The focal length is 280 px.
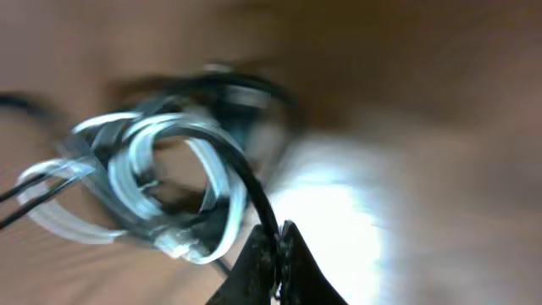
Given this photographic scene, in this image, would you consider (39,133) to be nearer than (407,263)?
No

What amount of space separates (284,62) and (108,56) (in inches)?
3.90

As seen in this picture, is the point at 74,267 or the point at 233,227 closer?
the point at 233,227

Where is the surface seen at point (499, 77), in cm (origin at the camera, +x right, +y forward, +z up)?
(9.4, 11.1, 3.0)

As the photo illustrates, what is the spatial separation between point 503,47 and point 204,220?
0.159m

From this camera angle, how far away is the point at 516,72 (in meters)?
0.109

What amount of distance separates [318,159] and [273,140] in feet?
0.081

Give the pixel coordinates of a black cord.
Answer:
(254,188)

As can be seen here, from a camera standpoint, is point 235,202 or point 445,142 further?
point 235,202

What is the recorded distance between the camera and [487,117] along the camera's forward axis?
0.116 m

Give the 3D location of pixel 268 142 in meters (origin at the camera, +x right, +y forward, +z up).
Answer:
(0.000, 0.141, 0.004)

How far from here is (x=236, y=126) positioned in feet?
0.462

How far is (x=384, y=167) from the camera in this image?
0.132 metres

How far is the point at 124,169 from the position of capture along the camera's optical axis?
0.154m

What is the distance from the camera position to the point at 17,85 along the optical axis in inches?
6.79

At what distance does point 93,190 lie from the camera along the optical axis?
168mm

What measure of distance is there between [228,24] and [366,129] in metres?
0.083

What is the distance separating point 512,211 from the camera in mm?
123
